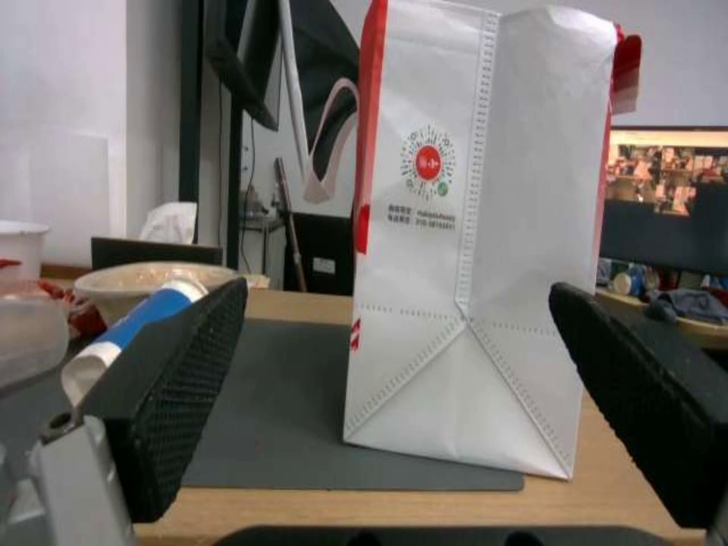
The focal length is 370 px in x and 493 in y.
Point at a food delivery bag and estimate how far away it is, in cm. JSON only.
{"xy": [478, 265], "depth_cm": 29.2}
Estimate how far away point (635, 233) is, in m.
1.242
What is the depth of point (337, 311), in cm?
72.7
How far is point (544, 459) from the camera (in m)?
0.292
